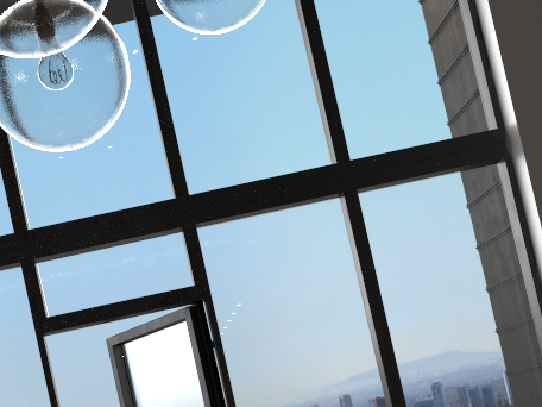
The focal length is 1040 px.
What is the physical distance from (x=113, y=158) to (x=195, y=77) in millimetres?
614

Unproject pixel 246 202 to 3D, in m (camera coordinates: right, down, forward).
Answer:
(-0.13, 0.00, 5.50)

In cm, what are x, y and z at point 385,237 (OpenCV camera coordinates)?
(60, 19, 565)

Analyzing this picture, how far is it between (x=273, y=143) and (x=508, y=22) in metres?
1.30

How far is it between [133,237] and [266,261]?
28.1 inches

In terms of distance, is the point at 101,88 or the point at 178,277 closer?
the point at 101,88

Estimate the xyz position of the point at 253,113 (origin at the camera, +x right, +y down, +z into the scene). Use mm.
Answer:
(-99, -463, 5722)

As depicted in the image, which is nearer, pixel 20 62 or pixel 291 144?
pixel 20 62

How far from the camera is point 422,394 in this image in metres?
5.48

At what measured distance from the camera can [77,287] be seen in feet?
17.8

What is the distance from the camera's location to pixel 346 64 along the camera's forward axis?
5.84 m

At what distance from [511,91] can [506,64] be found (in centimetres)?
14

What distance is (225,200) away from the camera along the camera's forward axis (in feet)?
18.0

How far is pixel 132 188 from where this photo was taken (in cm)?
556

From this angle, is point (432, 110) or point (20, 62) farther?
point (432, 110)

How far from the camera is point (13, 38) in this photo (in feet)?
4.52

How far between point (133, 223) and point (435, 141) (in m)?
1.66

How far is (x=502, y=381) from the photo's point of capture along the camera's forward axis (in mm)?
5539

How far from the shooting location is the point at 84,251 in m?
5.44

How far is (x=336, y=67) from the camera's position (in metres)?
5.83

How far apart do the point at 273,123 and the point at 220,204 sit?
552 millimetres
